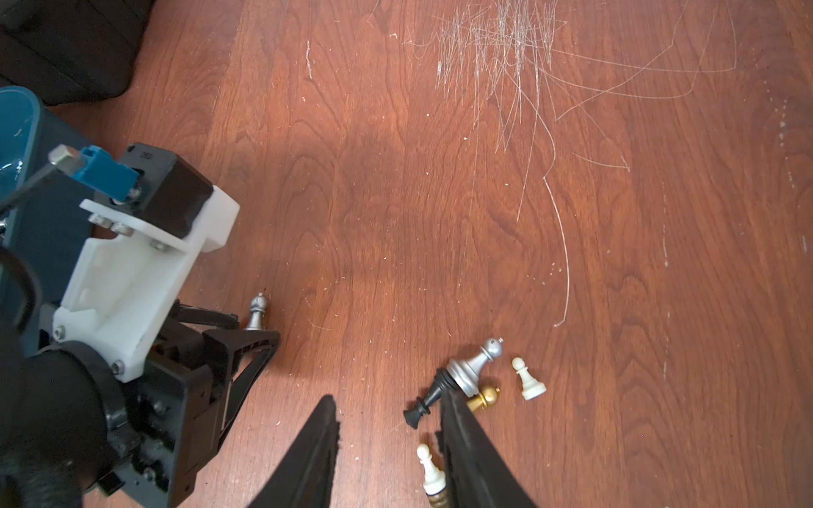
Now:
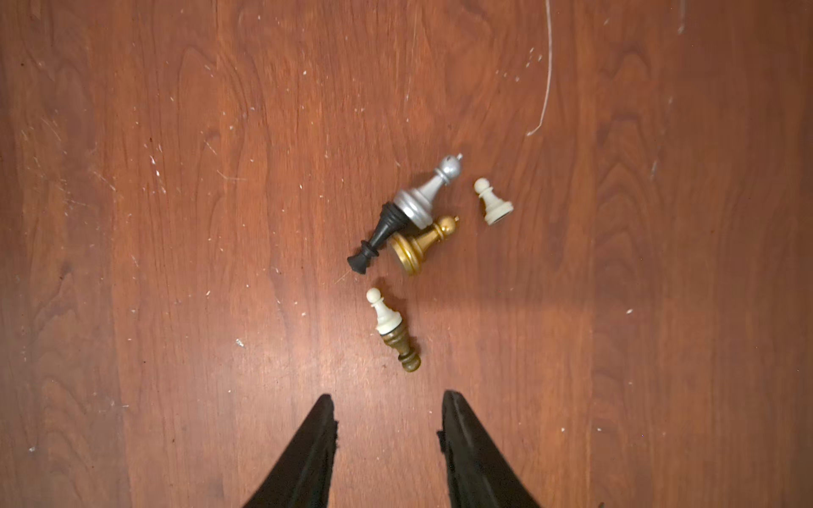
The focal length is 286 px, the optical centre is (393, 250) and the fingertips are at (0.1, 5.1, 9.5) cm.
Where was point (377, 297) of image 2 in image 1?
[426, 455]
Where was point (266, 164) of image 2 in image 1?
[347, 319]
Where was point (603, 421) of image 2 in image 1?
out of view
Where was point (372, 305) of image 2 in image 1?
[421, 461]
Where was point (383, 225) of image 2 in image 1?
[436, 388]
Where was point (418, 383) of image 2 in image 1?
out of view
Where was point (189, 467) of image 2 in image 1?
out of view
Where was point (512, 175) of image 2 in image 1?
[544, 357]
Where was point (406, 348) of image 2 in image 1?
out of view
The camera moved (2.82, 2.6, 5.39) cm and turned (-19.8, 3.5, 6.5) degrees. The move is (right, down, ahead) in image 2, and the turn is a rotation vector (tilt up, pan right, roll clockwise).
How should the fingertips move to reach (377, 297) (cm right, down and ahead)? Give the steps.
Match in image 1: (426, 455)
Lens distortion: small
With the camera's turn undone = (426, 455) rotated by (19.8, -3.5, -6.5) degrees = (419, 327)
Disparity in x = 419 - 377 = 42 px
Pixels from centre = 419 - 393 = 26 px
Depth = (focal length * move right - pixels from centre * move ahead) / disparity = (286 * 2.82 - 26 * 5.39) / 42 = (806.52 - 140.14) / 42 = 666.38 / 42 = 15.9 cm
Right of the camera = (x - centre x) * depth / focal length = (377 - 393) * 15.9 / 286 = -0.9 cm
Down from the camera = (y - centre y) * depth / focal length = (297 - 250) * 15.9 / 286 = 2.6 cm
Offset = (right, down, depth) - fingertips = (-0.9, 2.6, 15.9) - (0.1, 5.1, 9.5) = (-1.0, -2.5, 6.4) cm
Between the fingers? no
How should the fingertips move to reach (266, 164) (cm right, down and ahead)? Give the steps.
Match in image 1: (347, 319)
Lens distortion: small
With the camera's turn undone = (347, 319) rotated by (19.8, -3.5, -6.5) degrees = (333, 225)
Disparity in x = 333 - 266 = 67 px
Pixels from centre = 333 - 393 = -60 px
Depth = (focal length * move right - pixels from centre * move ahead) / disparity = (286 * 2.82 - (-60) * 5.39) / 67 = (806.52 - (-323.4)) / 67 = 1129.92 / 67 = 16.9 cm
Right of the camera ~ -7.5 cm
Down from the camera ~ -4.7 cm
Offset = (right, down, depth) - fingertips = (-7.5, -4.7, 16.9) - (0.1, 5.1, 9.5) = (-7.6, -9.8, 7.4) cm
Between the fingers? no
